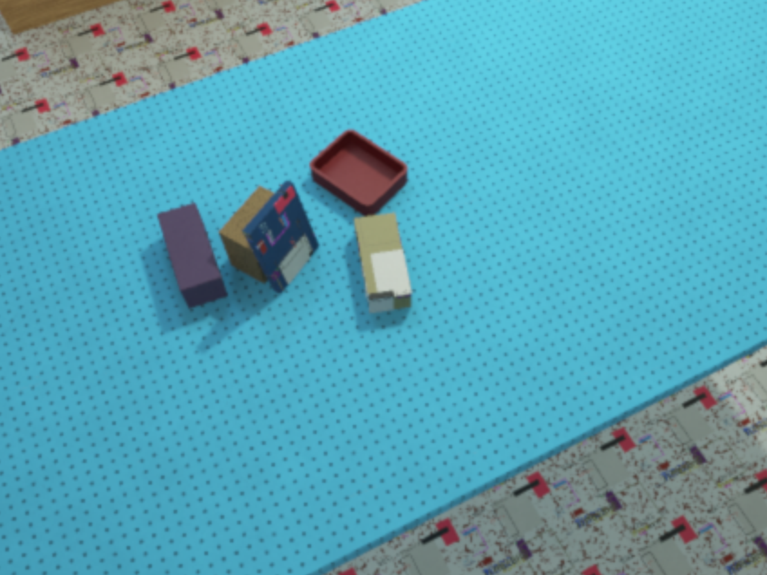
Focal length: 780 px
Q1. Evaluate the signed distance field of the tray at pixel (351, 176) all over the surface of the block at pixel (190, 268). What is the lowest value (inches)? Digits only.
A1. 6.1

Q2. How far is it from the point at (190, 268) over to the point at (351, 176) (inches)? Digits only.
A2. 10.0

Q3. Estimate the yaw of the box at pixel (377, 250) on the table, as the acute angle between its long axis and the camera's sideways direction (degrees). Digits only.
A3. 81

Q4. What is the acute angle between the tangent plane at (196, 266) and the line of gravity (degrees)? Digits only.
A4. 90

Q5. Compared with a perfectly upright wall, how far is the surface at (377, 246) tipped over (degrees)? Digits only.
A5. 90

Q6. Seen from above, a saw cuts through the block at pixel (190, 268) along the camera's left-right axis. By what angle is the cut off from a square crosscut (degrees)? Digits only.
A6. 18

